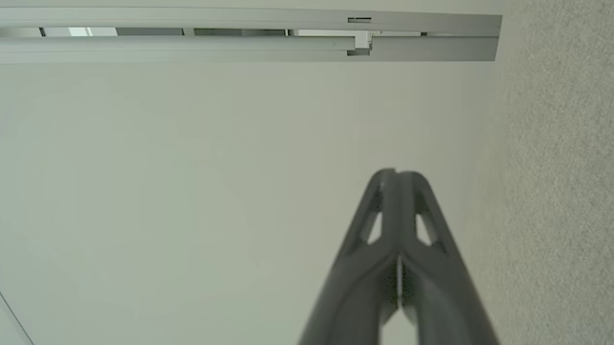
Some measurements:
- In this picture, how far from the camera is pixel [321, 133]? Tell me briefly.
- Seen from the camera, pixel [321, 133] lies at a depth of 68.9 cm.
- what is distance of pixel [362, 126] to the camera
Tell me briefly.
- The distance between the lens and pixel [362, 126] is 68.1 cm.
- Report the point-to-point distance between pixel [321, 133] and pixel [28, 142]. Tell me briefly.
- Measured in 3D, the distance from pixel [321, 133] to pixel [28, 142] is 41.7 cm.
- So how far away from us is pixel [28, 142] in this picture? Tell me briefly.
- Measured from the camera, pixel [28, 142] is 72.8 cm away.
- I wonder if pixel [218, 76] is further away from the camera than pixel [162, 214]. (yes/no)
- no
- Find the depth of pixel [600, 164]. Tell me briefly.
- From the viewpoint of this photo, pixel [600, 164] is 21.4 cm away.
